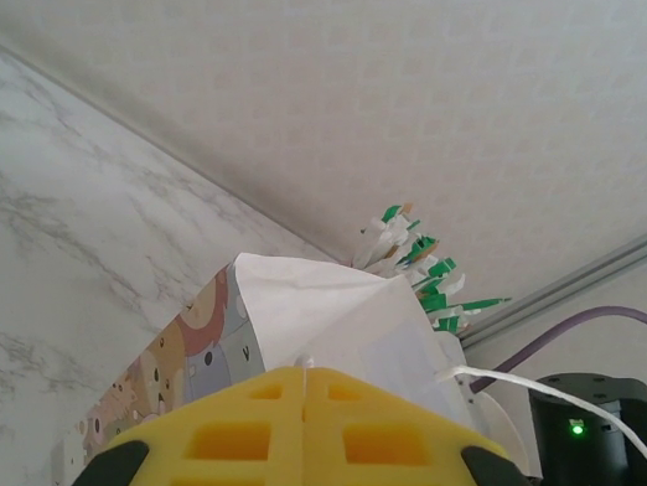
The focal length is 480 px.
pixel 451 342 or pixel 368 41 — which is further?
pixel 451 342

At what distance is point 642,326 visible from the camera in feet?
2.80

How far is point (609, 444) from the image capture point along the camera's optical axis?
0.29 meters

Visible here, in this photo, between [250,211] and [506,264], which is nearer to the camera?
[250,211]

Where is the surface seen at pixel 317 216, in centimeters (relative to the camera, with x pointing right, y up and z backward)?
(-1.0, 4.3, -78.8)

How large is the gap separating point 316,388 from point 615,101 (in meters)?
0.75

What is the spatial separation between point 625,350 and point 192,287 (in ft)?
2.47

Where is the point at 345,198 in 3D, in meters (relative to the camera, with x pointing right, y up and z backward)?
(0.034, 0.069, -0.765)

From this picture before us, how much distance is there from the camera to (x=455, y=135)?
69.3cm

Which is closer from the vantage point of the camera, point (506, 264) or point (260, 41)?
point (260, 41)

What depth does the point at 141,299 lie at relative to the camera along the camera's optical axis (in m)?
0.48

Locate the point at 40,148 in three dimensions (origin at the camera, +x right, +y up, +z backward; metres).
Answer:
(-0.295, 0.099, -0.486)

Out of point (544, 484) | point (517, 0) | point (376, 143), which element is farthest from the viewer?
point (376, 143)

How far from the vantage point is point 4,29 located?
1.734ft

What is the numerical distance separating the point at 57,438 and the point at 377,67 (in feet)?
1.71

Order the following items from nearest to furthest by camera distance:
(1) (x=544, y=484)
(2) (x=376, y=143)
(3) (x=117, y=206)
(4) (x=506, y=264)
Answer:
(1) (x=544, y=484)
(3) (x=117, y=206)
(2) (x=376, y=143)
(4) (x=506, y=264)

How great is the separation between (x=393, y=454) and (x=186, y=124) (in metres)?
0.63

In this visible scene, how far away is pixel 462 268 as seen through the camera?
3.005ft

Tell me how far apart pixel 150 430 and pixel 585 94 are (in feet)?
2.43

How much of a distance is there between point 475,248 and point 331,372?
2.737ft

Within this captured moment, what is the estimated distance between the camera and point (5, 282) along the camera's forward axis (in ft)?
1.26

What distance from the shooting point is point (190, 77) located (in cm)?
59.4

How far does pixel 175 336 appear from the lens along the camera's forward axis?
22.1 centimetres
